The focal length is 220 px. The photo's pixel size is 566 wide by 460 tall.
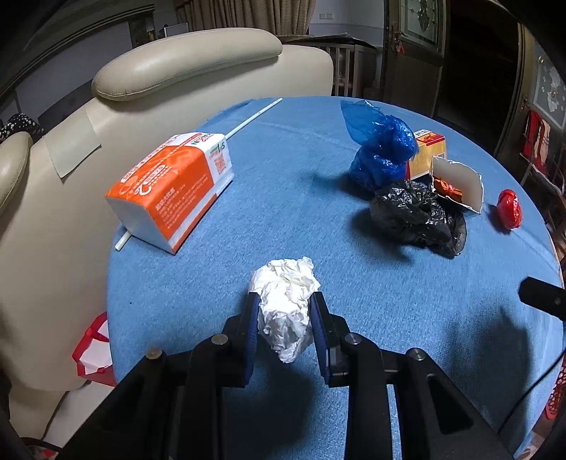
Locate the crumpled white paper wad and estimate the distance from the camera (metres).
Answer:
(287,304), 0.112 metres

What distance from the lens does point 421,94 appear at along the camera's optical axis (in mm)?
1381

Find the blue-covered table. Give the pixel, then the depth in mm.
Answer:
[318, 219], 223 mm

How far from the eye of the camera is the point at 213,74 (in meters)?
0.38

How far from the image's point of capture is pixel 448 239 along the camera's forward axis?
14.6cm

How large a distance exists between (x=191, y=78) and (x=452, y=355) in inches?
24.39

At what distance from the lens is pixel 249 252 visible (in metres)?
0.20

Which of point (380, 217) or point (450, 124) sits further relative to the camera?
point (450, 124)

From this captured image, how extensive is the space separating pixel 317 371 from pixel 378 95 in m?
1.99

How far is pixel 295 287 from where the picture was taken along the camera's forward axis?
0.12m

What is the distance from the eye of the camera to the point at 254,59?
423 millimetres

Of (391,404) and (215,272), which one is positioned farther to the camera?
(215,272)

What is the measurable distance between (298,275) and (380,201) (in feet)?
0.33

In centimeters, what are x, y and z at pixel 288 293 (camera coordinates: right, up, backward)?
(0.3, -2.8, -11.6)

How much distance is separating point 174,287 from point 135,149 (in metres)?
0.35

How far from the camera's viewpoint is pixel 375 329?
149mm

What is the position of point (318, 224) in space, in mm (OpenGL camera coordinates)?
(37, 19, -219)

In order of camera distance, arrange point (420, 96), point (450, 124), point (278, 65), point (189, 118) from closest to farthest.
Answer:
point (189, 118)
point (278, 65)
point (420, 96)
point (450, 124)

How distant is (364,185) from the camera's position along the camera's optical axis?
22.9 centimetres
